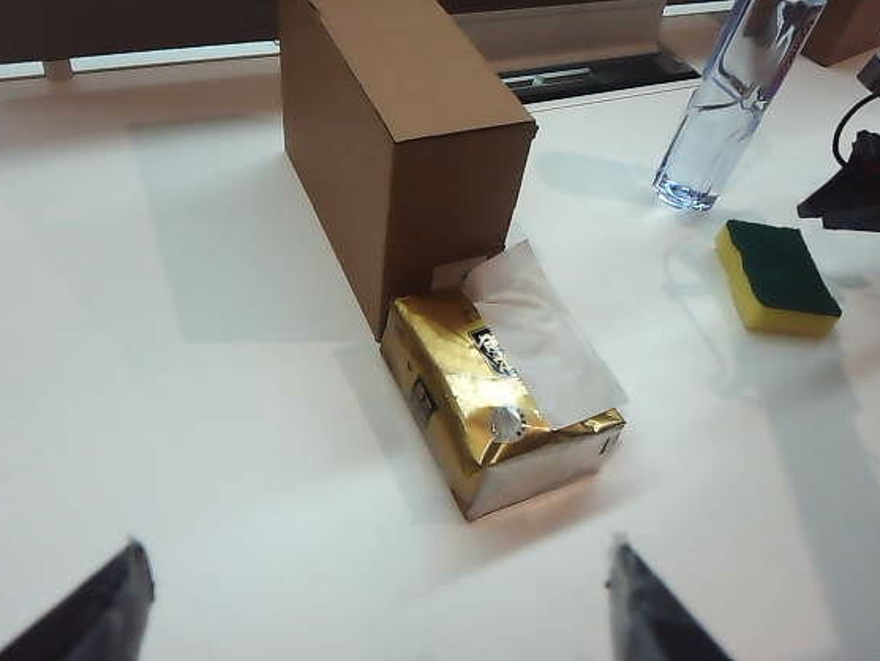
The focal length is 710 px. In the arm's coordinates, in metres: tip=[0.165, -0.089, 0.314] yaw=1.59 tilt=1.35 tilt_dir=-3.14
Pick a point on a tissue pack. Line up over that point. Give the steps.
Tissue pack: pixel (498, 400)
Going straight down, the gripper lands: below the picture
Offset right in the picture ≈ 0.058 m
Offset up in the picture ≈ 0.218 m
Picture right, in the arm's axes = (cos(yaw), sin(yaw)) = (cos(1.59), sin(1.59)) = (-0.019, 1.000)
Picture up, in the arm's axes = (-sin(yaw), cos(yaw)) = (-1.000, -0.019)
Move = offset right × picture right + offset up × picture up = 0.058 × (-0.019, 1.000) + 0.218 × (-1.000, -0.019) = (-0.219, 0.054) m
Goal = tip + move = (0.165, -0.089) + (-0.219, 0.054) = (-0.054, -0.035) m
Distance to move = √((-0.219)² + 0.054²) = 0.226 m
Lined up already (within 0.02 m)? 0.226 ≥ 0.02, so no
